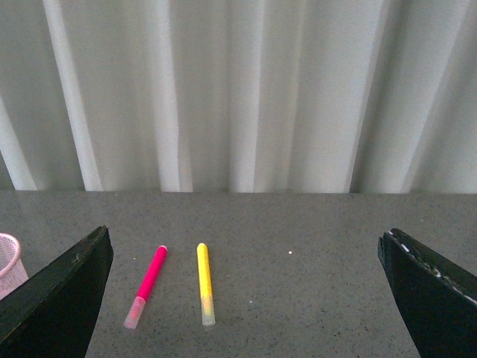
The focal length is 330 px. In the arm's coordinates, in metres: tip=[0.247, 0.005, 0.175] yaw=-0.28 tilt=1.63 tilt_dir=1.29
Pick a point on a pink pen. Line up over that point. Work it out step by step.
Pink pen: at (146, 285)
Spot straight below the gripper: below the image
Gap right in the image ≈ -0.106 m
Gap up in the image ≈ 0.235 m
Image right, in the arm's axes = (cos(yaw), sin(yaw)) = (cos(-0.28), sin(-0.28)) = (0.961, -0.276)
Image up, in the arm's axes = (-sin(yaw), cos(yaw)) = (0.276, 0.961)
Move = gap right × image right + gap up × image up = -0.106 × (0.961, -0.276) + 0.235 × (0.276, 0.961) = (-0.037, 0.255) m
New position = tip + move = (0.247, 0.005) + (-0.037, 0.255) = (0.210, 0.260) m
Distance to move = √((-0.037)² + 0.255²) = 0.258 m
Already lined up (within 0.02 m)? 0.258 ≥ 0.02, so no
